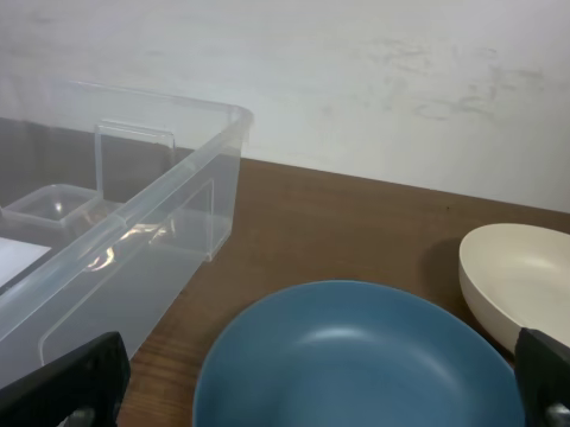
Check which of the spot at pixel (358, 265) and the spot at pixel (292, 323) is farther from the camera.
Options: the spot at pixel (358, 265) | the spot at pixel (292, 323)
the spot at pixel (358, 265)

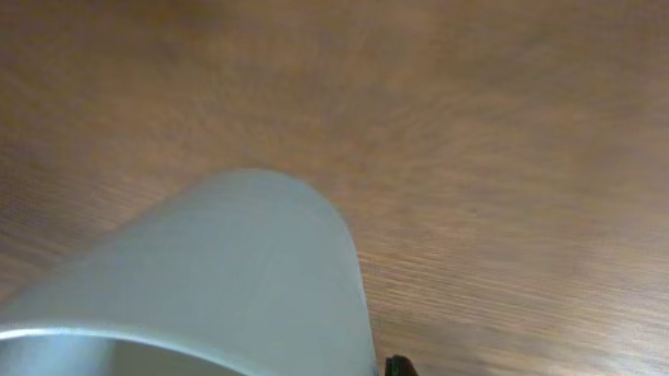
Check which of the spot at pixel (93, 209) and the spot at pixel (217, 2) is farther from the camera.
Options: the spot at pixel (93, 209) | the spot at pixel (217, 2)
the spot at pixel (93, 209)

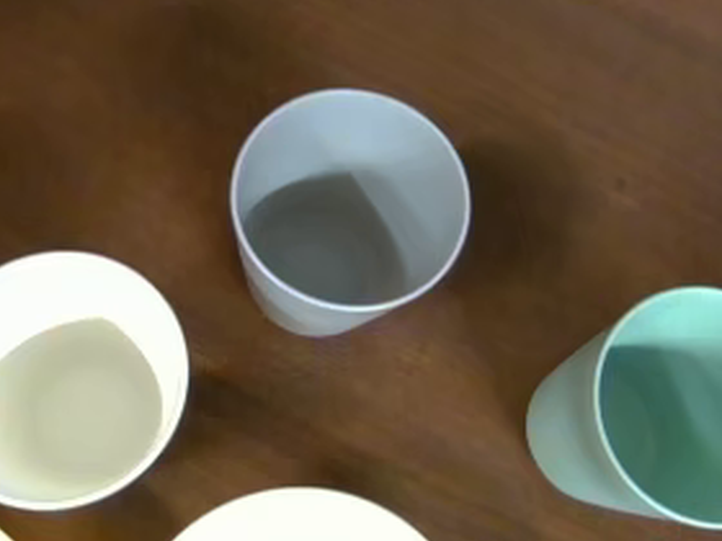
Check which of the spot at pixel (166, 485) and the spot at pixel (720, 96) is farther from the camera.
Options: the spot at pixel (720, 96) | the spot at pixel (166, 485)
the spot at pixel (720, 96)

